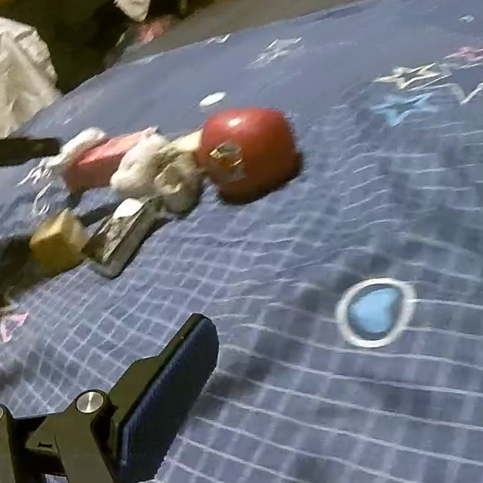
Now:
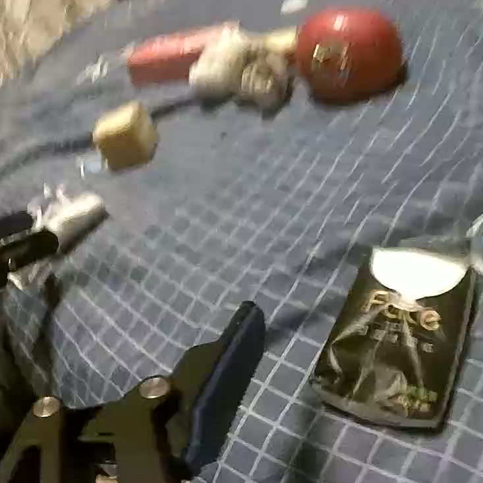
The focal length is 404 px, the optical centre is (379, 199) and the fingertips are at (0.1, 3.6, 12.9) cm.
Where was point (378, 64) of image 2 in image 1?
[271, 160]
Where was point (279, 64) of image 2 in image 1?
[187, 167]
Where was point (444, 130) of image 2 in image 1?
[330, 214]
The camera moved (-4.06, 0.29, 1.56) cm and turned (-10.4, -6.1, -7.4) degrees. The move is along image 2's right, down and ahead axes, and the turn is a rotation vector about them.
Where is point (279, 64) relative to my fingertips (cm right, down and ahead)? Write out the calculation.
Same point in image 1: (187, 167)
Lens distortion: too large to triangulate
Depth by eye ≈ 30.3 cm
Right of the camera ≈ -8.0 cm
Down from the camera ≈ -10.7 cm
From the fingertips = (right, down, depth) - fingertips = (-8.0, -10.7, 30.3) - (0.1, 3.6, 12.9) = (-8.1, -14.3, 17.4) cm
Between the fingers? no
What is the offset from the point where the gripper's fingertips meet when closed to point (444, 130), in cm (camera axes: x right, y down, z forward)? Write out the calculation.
Same point in image 1: (330, 214)
Lens distortion: small
Without the rotation = (330, 214) rotated by (10.4, 6.1, 7.4) degrees = (376, 137)
Parallax in x = 376 - 444 = -68 px
Pixels from centre = 376 - 379 = -3 px
Depth = (focal length * move right - pixels from centre * move ahead) / parallax = (404 * (-4.06) - (-3) * 1.56) / (-68) = (-1640.24 - (-4.68)) / (-68) = -1635.56 / (-68) = 24.1 cm
Right of the camera = (x - centre x) * depth / focal length = (444 - 379) * 24.1 / 404 = 3.9 cm
Down from the camera = (y - centre y) * depth / focal length = (130 - 199) * 24.1 / 404 = -4.1 cm
From the fingertips = (right, down, depth) - fingertips = (3.9, -4.1, 24.1) - (0.1, 3.6, 12.9) = (3.8, -7.7, 11.2) cm
Between the fingers? no
